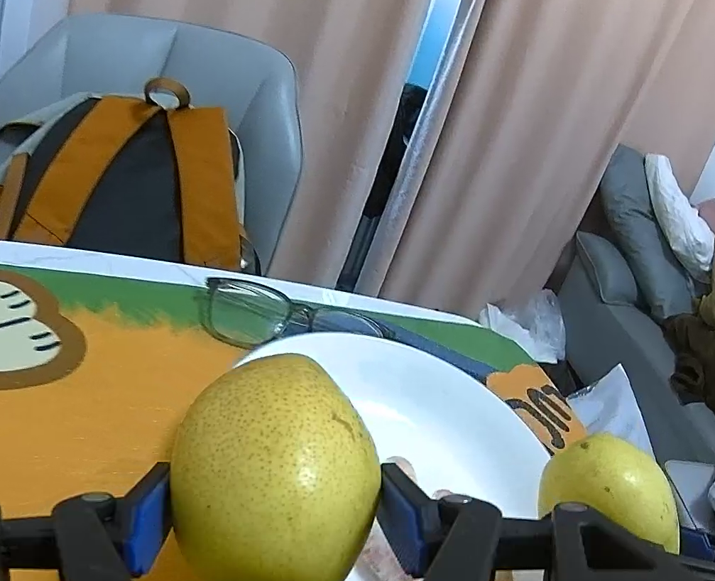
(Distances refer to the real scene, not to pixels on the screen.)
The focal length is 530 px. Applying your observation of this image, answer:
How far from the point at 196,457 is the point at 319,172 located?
147.3 cm

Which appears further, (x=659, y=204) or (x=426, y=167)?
(x=659, y=204)

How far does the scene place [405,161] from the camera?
1.639 m

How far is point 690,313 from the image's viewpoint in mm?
1654

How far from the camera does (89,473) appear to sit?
8.66 inches

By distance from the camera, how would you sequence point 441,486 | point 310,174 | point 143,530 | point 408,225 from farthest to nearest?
1. point 408,225
2. point 310,174
3. point 441,486
4. point 143,530

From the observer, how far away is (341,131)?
148.8cm

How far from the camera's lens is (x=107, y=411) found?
10.12 inches

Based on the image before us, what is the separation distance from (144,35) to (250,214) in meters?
0.335

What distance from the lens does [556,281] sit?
6.829 ft

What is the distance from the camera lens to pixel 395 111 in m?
1.520

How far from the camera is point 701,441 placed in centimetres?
124.4

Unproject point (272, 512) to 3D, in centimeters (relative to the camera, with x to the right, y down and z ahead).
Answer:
(-1.8, 4.8, 10.7)

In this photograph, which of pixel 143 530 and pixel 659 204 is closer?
pixel 143 530

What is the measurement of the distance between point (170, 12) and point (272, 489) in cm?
138.3

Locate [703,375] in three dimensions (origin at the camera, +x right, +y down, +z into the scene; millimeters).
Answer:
(1112, 227, 1397)

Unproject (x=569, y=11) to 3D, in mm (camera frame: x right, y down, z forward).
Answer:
(697, -888, 1413)

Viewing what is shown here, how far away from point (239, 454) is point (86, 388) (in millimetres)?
196

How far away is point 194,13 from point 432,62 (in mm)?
720

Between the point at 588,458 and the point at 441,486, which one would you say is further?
the point at 441,486

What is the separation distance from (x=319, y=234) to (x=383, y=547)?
146.6 centimetres

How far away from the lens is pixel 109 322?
1.045 ft

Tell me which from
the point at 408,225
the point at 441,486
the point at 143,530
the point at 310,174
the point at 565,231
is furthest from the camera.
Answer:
the point at 565,231
